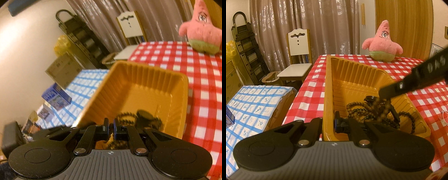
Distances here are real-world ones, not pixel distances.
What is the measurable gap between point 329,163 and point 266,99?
0.910m

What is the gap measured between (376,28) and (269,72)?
202.5 cm

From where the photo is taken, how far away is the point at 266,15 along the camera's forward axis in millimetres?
1114

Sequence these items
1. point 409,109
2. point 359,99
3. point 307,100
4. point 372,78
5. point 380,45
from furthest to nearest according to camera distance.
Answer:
point 380,45 → point 372,78 → point 307,100 → point 359,99 → point 409,109

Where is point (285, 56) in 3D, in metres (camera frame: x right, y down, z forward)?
(-0.828, -0.520, 1.557)

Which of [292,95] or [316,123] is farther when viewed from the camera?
[292,95]

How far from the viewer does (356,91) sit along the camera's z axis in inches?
11.86

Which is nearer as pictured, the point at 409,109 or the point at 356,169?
the point at 356,169

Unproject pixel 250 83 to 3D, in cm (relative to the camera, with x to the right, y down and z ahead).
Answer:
(-144.4, -6.3, 136.1)

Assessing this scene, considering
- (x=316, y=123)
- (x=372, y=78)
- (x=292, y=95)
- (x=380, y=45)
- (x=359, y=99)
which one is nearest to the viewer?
(x=316, y=123)

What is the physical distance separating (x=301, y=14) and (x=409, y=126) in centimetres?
160.9

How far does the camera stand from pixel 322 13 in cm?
114.6

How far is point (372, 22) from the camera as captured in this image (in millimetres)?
570

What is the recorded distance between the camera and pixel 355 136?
0.065 meters

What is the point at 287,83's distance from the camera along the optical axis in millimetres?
1365

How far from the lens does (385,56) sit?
493 millimetres

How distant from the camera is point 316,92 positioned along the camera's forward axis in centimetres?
33.4

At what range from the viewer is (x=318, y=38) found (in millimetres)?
1378

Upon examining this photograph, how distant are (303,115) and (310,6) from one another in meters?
1.503

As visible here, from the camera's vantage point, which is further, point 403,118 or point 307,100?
point 307,100

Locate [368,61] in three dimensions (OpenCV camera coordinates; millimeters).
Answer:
(189, -149, 546)

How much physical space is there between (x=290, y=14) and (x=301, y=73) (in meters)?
0.945

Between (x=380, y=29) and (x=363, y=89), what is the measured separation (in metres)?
0.410
